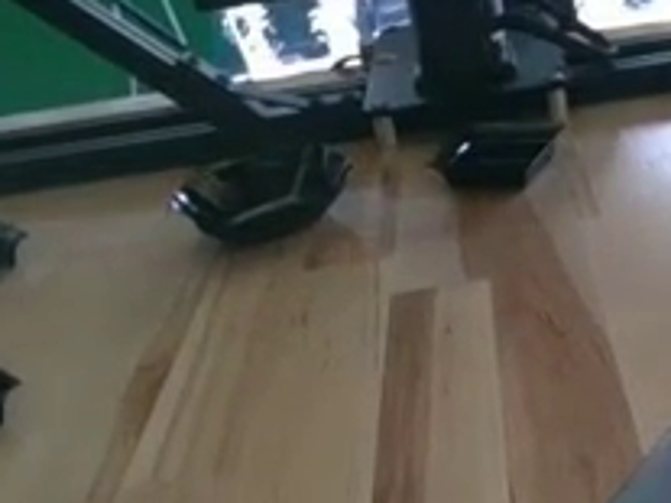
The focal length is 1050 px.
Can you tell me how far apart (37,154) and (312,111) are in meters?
0.17

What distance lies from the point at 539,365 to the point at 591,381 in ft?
0.08

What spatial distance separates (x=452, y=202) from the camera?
55.3cm

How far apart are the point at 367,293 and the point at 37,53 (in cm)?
290.8

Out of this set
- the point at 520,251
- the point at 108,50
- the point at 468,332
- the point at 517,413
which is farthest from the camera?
the point at 108,50

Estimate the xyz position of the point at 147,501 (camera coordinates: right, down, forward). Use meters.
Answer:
(-0.059, 0.083, 0.374)

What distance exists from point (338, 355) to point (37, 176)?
0.34m

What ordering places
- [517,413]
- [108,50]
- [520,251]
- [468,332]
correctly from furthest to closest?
[108,50]
[520,251]
[468,332]
[517,413]

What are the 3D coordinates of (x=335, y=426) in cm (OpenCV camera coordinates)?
(0.1, 6.2, 38.6)

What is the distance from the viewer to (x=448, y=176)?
573 mm

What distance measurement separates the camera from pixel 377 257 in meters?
0.51

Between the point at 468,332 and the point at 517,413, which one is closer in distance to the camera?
the point at 517,413

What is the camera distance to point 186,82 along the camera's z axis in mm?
680

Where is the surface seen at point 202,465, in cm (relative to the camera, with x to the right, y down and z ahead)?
(-4.3, 7.4, 38.6)

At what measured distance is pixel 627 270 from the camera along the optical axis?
442mm

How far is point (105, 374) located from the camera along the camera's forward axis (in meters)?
0.47

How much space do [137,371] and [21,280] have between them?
0.463 ft

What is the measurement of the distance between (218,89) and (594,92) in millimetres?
229

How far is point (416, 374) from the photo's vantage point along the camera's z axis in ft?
1.33

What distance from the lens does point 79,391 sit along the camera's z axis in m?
0.46

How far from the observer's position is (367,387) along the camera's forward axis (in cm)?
40.6

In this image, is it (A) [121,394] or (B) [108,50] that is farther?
(B) [108,50]
